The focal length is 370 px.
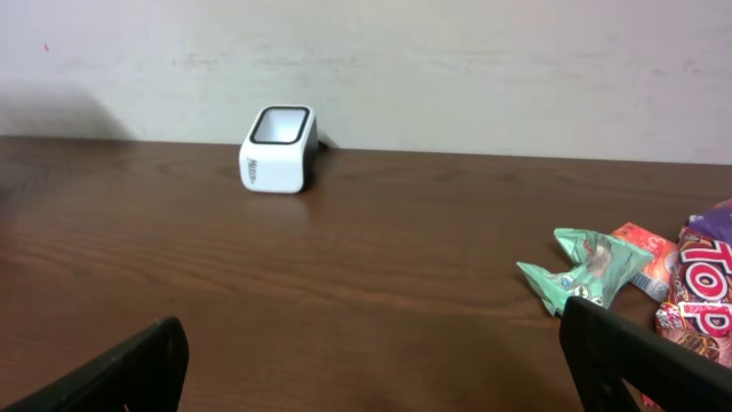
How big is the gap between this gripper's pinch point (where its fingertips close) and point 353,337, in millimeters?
216

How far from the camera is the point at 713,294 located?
10.45 inches

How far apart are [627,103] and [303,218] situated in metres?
0.47

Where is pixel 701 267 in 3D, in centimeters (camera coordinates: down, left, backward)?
(4.8, -25.9, -28.1)

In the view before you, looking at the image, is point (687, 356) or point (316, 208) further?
point (316, 208)

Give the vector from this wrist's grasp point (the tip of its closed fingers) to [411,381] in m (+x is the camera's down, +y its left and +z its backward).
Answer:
(0.091, -0.035, -0.169)

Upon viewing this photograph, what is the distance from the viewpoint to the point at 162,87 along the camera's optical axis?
2.070ft

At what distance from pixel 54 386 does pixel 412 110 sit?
0.56 metres

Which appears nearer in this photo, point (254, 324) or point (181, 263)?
point (254, 324)

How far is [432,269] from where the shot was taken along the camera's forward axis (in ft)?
1.20

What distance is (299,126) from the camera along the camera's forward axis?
515 mm

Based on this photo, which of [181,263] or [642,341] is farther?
[181,263]

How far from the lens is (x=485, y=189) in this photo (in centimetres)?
50.1

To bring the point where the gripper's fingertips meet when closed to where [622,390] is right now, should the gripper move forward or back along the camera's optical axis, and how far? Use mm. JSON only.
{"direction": "back", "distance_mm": 19}

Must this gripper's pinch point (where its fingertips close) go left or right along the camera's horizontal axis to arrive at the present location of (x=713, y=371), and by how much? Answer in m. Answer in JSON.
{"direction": "right", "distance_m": 0.056}

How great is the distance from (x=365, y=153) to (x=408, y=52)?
169 mm

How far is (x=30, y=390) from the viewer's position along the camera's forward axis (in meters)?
0.26

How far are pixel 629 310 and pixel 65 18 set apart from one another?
2.810ft

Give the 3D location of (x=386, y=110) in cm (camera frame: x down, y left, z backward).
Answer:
(-14.8, -3.7, -58.3)

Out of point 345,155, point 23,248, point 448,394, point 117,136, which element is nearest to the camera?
point 448,394

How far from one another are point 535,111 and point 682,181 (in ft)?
0.70

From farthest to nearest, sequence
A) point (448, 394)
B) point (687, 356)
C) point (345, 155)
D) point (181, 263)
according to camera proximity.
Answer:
1. point (345, 155)
2. point (181, 263)
3. point (448, 394)
4. point (687, 356)

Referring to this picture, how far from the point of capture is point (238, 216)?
18.00 inches

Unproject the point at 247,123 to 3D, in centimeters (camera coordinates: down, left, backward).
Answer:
(-14.0, 19.8, -63.8)

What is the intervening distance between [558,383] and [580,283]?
0.08 m

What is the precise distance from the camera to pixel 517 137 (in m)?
0.57

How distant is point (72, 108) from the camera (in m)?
0.69
